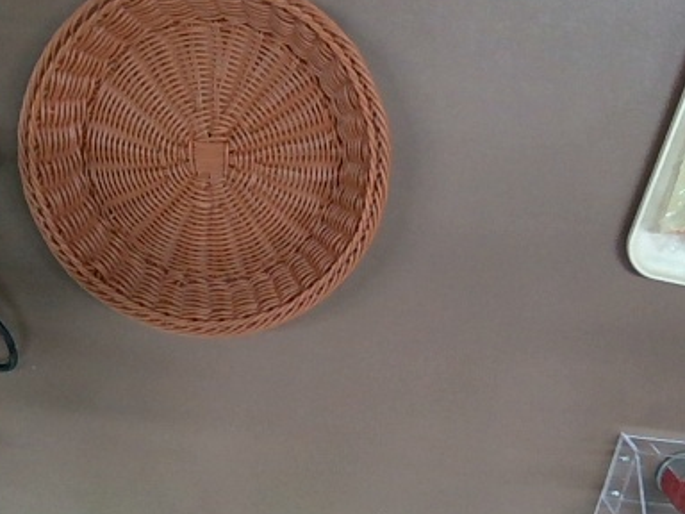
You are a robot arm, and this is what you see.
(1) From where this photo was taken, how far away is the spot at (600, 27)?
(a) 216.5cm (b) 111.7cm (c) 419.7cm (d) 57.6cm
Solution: d
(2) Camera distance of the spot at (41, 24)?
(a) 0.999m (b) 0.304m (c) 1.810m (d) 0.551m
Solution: d
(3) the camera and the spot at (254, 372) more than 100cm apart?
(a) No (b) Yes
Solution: a
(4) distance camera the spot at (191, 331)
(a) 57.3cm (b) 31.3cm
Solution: a
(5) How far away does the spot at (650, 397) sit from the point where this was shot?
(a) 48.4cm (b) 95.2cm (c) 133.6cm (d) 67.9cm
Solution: d
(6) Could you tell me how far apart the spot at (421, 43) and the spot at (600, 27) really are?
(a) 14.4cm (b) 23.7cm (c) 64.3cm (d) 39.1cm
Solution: a
